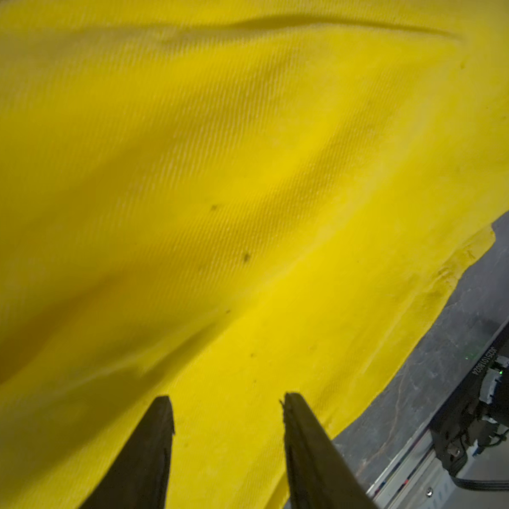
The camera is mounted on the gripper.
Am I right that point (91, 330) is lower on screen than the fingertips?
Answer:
No.
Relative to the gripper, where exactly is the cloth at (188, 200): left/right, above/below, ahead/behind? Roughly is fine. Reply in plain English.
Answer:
Reaching the cloth means the fingers travel 0.01 m left, 0.06 m up and 0.04 m forward.
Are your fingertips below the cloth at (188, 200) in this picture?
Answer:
Yes.
